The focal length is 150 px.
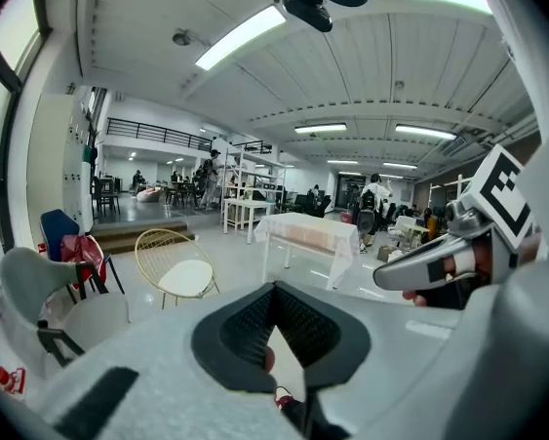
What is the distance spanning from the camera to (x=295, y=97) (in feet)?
7.436

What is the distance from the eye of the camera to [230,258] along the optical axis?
2.053 m

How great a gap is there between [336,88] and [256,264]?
305.7 cm

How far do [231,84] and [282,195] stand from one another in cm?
335.5

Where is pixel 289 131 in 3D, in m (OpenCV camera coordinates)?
(0.445, -2.607, 3.919)

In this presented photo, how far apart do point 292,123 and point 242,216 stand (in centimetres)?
268.5

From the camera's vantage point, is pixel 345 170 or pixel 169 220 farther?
pixel 345 170

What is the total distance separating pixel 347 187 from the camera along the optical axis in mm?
5388

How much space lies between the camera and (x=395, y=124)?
2.403 metres

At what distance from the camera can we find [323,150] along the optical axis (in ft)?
16.450

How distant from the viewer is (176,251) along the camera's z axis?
1.923 m

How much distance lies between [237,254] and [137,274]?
1356 millimetres

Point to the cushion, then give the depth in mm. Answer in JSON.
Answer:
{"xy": [186, 279], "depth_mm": 800}

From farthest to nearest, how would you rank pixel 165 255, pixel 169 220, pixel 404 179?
pixel 404 179 → pixel 169 220 → pixel 165 255

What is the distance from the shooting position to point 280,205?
15.144 feet

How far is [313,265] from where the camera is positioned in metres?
2.123

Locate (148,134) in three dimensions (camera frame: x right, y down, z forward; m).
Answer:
(-4.340, -2.947, 3.660)

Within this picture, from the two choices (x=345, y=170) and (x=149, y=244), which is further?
(x=345, y=170)
